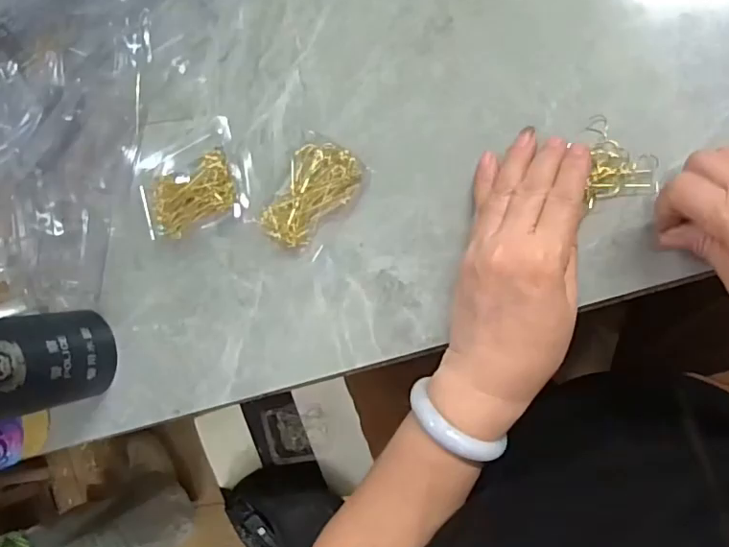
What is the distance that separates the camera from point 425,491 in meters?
0.317

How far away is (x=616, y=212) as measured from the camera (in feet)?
1.069

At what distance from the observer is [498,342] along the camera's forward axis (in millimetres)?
301

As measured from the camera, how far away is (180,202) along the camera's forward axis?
0.408m

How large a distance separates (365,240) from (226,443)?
1.524 ft

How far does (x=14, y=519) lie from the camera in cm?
121.6

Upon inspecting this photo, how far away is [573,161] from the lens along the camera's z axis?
31.2cm

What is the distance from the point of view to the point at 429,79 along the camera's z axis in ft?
1.190

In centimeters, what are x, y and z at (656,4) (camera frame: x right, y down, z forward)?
(17.8, -17.8, 31.7)

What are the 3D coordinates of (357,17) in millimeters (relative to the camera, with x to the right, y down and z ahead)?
(-10, -175, 378)

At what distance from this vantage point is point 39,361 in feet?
1.185

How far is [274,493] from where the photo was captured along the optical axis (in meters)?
0.674

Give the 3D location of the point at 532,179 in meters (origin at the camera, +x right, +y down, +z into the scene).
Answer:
(0.092, -0.054, 0.316)
